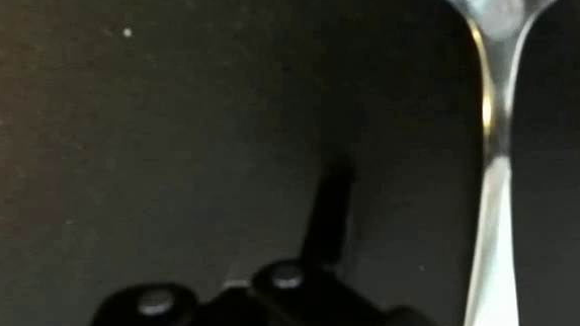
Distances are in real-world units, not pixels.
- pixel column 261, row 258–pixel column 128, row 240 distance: 0.029 m
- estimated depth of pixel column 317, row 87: 0.151 m
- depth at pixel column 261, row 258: 0.170 m
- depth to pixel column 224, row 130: 0.158 m
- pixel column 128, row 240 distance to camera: 0.174 m
